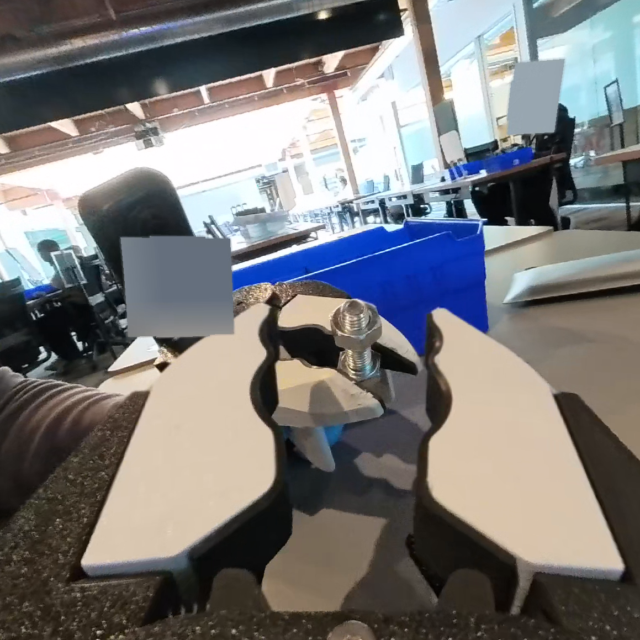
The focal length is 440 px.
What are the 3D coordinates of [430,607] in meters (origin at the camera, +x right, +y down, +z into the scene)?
(0.044, 0.112, 0.163)

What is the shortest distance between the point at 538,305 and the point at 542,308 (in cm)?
1.3

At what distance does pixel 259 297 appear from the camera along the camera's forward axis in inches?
10.01

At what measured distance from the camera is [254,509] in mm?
67

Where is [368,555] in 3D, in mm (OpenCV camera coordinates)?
(23, 110, 198)

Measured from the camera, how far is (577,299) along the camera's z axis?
0.42 metres

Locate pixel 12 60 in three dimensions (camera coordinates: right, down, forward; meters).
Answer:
(-2.618, -2.201, 4.201)

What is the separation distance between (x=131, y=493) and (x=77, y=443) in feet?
0.96

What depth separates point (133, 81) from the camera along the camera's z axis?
486.7 cm

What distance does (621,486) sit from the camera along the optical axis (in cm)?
6.6

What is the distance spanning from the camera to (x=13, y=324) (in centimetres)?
340.4

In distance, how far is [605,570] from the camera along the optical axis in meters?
0.06

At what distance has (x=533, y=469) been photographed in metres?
0.07

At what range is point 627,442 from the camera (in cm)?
21.3
